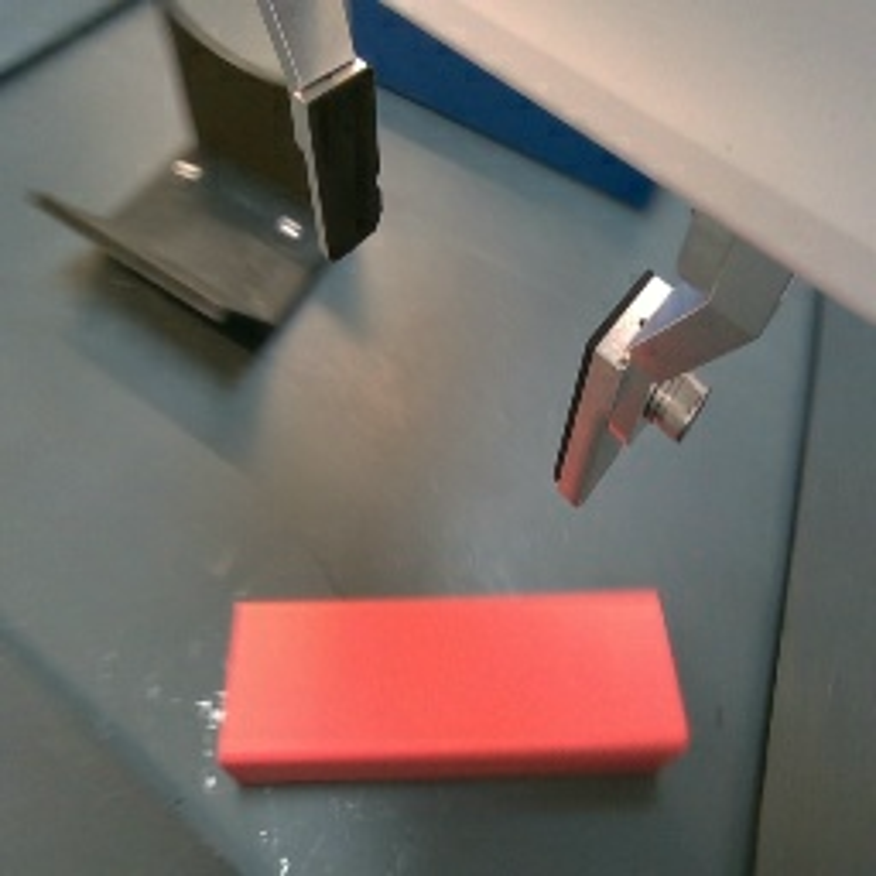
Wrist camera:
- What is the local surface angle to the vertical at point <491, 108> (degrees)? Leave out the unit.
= 2
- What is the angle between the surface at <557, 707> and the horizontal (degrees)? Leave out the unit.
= 1
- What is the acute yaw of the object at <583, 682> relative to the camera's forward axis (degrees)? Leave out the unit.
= 83
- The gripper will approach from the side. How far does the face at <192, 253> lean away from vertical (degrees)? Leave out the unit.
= 89
